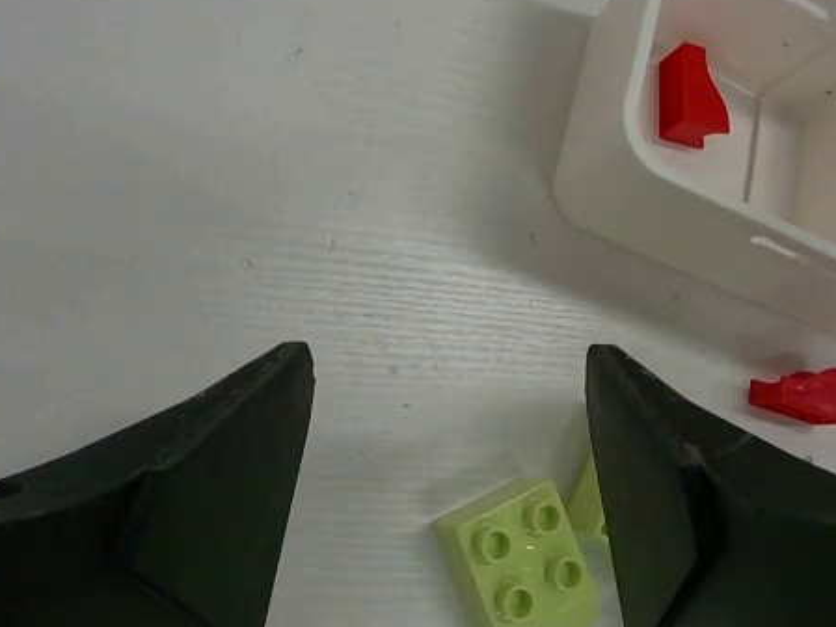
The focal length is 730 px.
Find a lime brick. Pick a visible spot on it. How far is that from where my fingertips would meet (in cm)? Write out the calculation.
Where the fingertips would meet: pixel (458, 359), depth ≈ 14.9 cm
Lime brick: pixel (520, 573), depth ≈ 19.3 cm
Forward = object depth - fingertip depth = 19.3 - 14.9 = 4.4 cm
Right of the fingertips ≈ 1.5 cm
Down from the fingertips ≈ 6.2 cm
Straight-line distance = √(forward² + right² + down²) = √(4.4² + 1.5² + 6.2²) = 7.7 cm
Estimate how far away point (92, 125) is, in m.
0.195
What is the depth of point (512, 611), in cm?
19.1
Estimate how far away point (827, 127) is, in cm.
27.7
